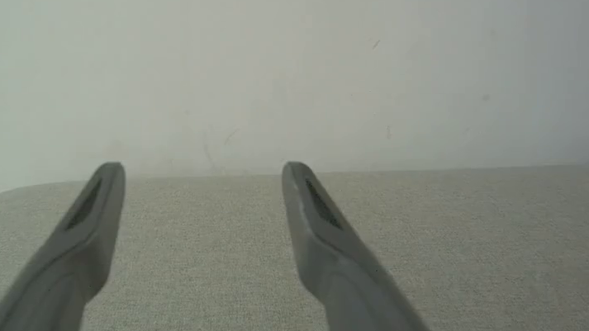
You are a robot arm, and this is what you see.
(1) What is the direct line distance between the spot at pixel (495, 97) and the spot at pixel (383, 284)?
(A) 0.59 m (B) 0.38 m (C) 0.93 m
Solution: A
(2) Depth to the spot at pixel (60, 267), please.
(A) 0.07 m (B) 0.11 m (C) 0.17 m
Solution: A
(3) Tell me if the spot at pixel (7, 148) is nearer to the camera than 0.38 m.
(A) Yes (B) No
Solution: B
